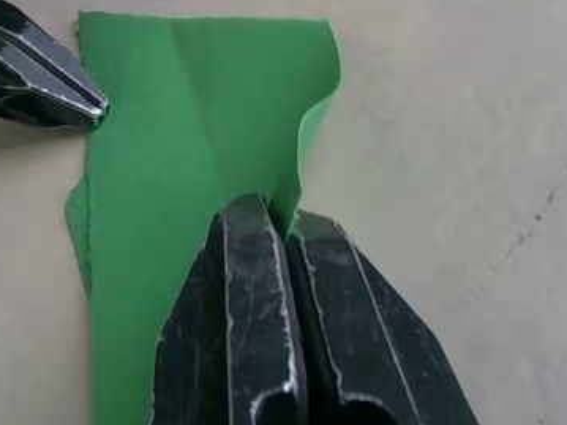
Operator: Which of the two, the point at (444, 376) or the point at (190, 180), is further from the camera? Reply in plain English.
Robot: The point at (190, 180) is more distant.
Operator: How far is the point at (514, 304) from where the picture was taken? Reply in plain English.
Robot: Looks like 0.103 m.
Operator: distance from camera to the point at (384, 82)? Reply in plain English.
Robot: Its depth is about 0.130 m.
Operator: what depth is the point at (397, 122) at
Reply in plain English.
Robot: It's about 0.126 m away.
Operator: Tell me how much more distant the point at (111, 144) is than the point at (305, 264). Reply in plain English.
Robot: 0.077 m, approximately.
Operator: how far the point at (111, 144) from the point at (190, 180)
Reply in plain English.
Robot: Around 0.035 m.
